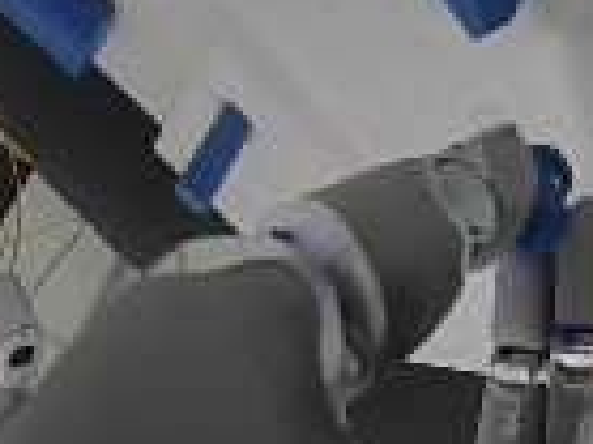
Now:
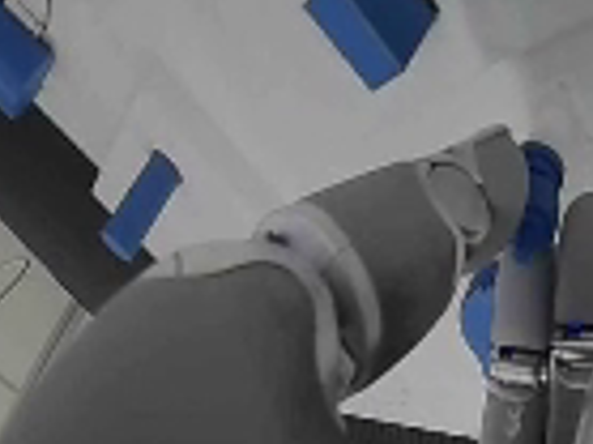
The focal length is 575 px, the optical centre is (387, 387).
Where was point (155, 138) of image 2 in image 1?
[227, 92]
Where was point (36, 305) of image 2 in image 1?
[88, 266]
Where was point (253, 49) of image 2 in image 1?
[339, 0]
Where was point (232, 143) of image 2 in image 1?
[310, 94]
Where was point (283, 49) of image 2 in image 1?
out of view
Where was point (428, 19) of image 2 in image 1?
out of view
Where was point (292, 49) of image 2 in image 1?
out of view
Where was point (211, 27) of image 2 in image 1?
out of view
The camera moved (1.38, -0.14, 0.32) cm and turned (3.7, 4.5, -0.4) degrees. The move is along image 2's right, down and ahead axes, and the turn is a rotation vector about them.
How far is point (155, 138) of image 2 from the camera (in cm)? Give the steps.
Same point in image 1: (227, 92)
Lens distortion: too large to triangulate
Depth ≈ 21.4 cm
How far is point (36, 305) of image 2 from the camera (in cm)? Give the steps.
Same point in image 1: (88, 266)
Lens distortion: too large to triangulate
Depth ≈ 148.4 cm
